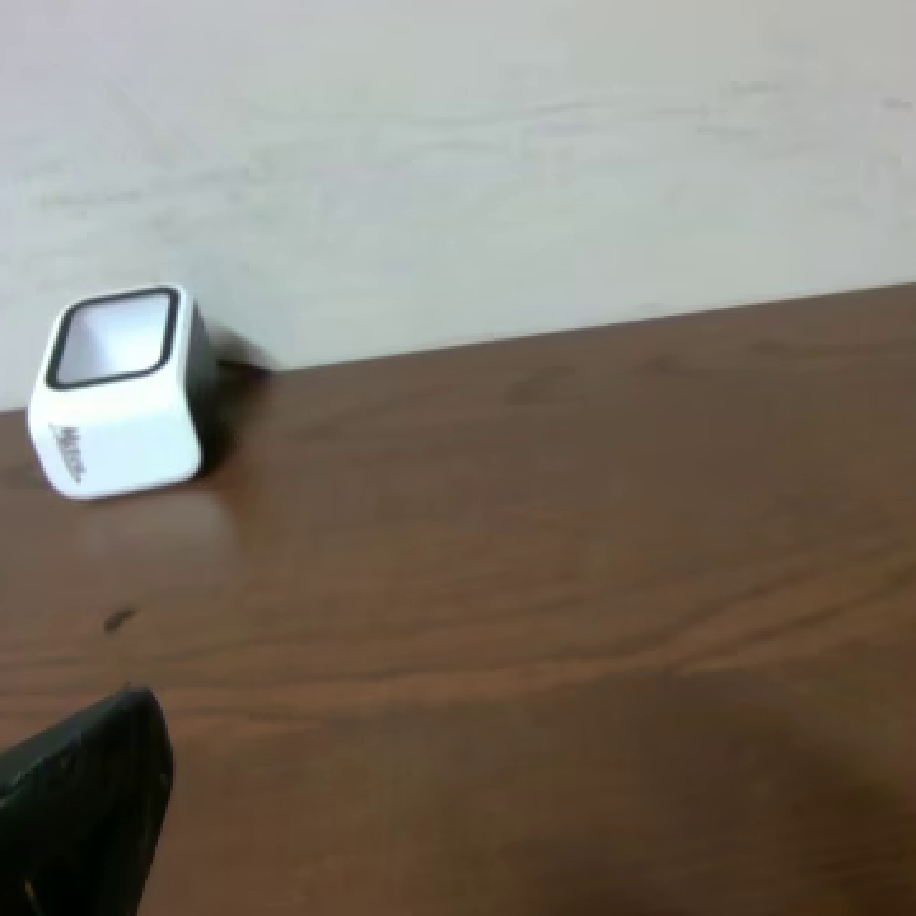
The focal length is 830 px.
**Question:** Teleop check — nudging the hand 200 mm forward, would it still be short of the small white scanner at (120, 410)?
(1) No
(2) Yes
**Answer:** 2

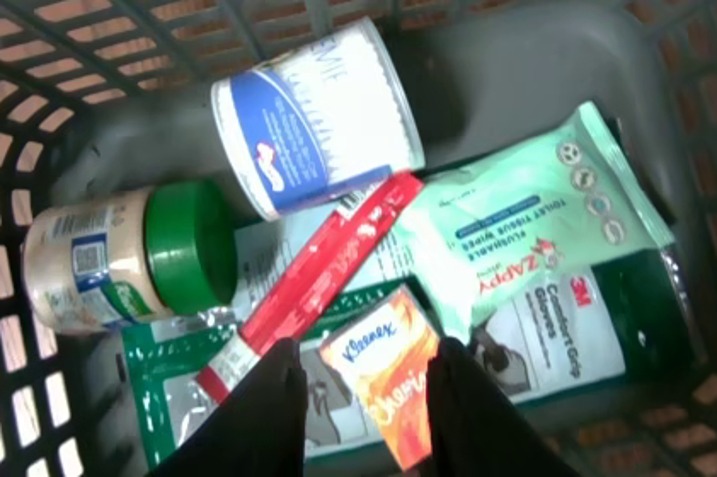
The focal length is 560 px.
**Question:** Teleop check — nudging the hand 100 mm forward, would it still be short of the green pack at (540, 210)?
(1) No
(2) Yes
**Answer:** 2

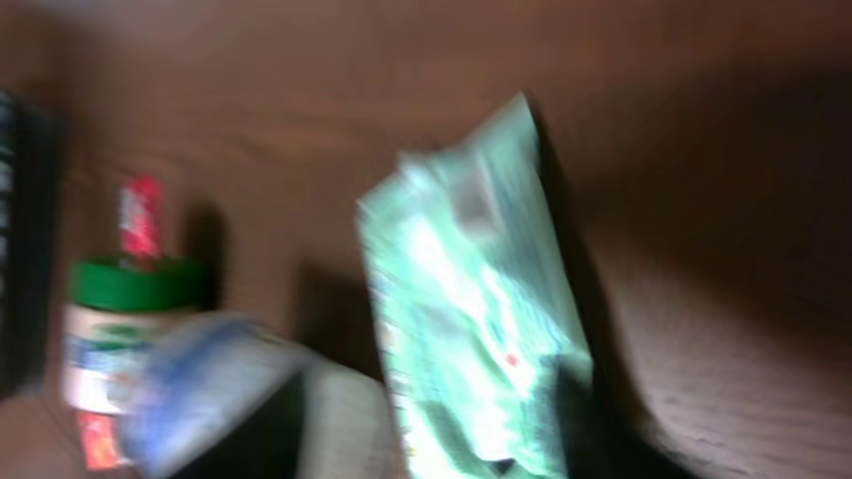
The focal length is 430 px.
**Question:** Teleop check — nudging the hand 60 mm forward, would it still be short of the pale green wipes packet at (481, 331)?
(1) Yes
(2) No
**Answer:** 2

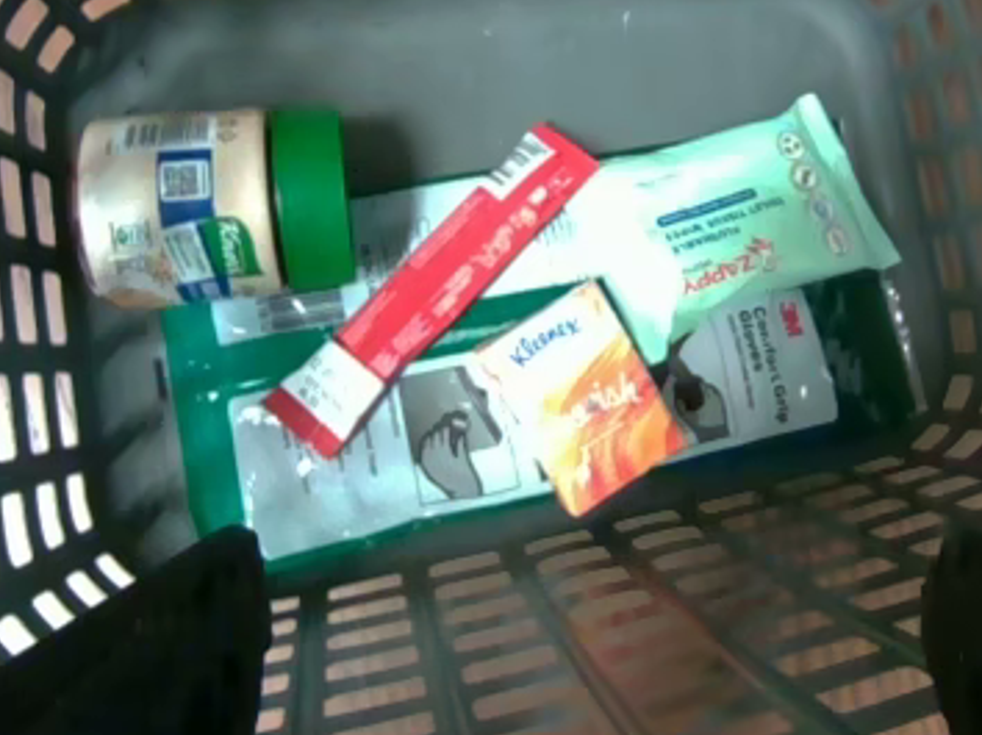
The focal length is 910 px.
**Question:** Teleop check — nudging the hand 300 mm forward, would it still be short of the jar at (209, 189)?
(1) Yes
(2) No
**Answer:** 2

